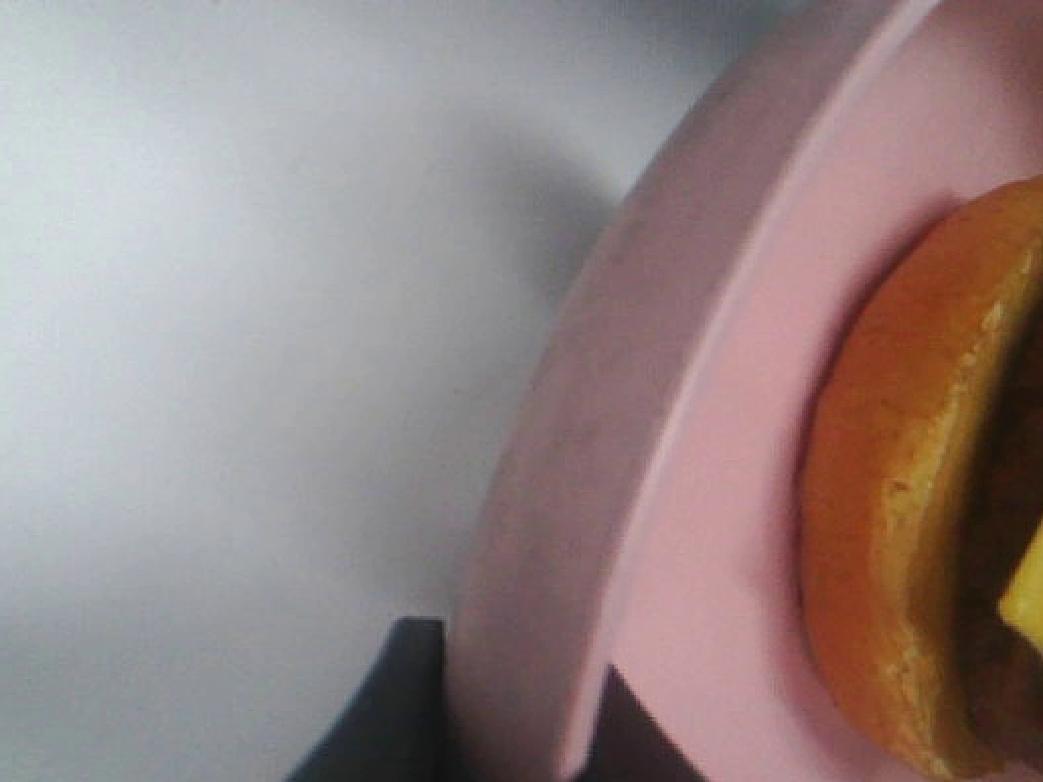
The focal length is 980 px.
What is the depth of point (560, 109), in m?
0.246
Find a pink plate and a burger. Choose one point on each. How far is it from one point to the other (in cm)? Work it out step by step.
Pink plate: pixel (684, 514), depth ~ 14.0 cm
Burger: pixel (921, 534), depth ~ 14.1 cm
Difference across the image ~ 3.3 cm
Depth difference = 14.1 - 14.0 = 0.1 cm
Distance = sqrt(difference across the image**2 + depth difference**2) = sqrt(3.3**2 + 0.1**2) = 3.3 cm
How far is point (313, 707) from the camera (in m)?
0.242
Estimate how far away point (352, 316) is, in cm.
22.0
